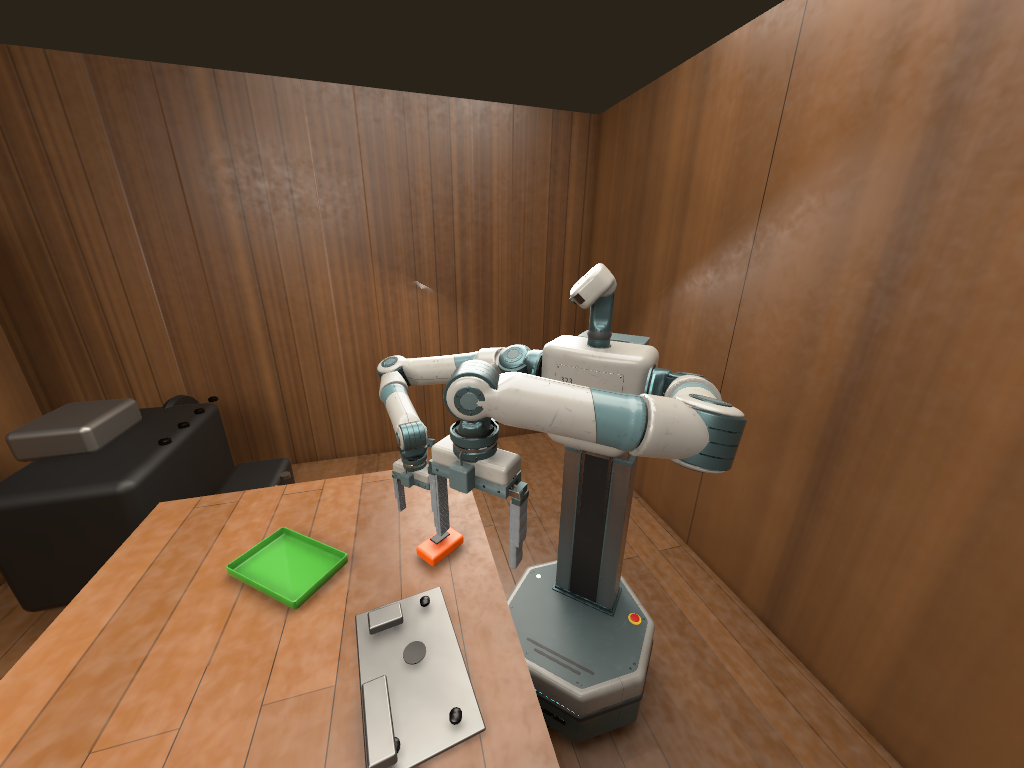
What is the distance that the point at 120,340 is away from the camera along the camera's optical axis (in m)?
2.31

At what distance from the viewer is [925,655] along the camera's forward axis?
1.16 m

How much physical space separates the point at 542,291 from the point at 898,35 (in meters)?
2.09

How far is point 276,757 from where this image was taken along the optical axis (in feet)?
2.29

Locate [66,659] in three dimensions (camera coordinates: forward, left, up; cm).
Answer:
(85.6, 100.8, -62.3)

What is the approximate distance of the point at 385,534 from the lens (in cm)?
123.5

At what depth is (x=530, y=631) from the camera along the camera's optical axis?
1.39 metres

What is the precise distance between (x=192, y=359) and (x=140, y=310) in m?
0.37

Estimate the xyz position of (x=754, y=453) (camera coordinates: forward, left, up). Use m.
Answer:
(1.681, -1.077, -0.309)

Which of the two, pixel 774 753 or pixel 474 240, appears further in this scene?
pixel 474 240

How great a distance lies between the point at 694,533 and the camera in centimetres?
209.0

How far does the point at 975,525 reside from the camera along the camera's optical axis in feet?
3.39

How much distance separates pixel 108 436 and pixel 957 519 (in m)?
3.14

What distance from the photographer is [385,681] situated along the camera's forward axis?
79.0 centimetres

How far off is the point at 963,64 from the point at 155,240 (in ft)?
11.37

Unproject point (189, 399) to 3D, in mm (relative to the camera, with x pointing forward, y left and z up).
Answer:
(2257, 1924, -92)

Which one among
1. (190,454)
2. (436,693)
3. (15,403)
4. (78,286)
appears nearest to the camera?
(436,693)

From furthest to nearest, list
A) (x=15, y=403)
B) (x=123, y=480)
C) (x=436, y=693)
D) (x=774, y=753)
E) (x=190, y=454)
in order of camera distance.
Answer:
(x=15, y=403)
(x=190, y=454)
(x=123, y=480)
(x=774, y=753)
(x=436, y=693)

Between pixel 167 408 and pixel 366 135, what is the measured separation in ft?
6.38

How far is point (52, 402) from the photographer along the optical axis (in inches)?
91.43

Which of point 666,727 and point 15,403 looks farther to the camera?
point 15,403

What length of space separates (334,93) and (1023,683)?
11.879ft
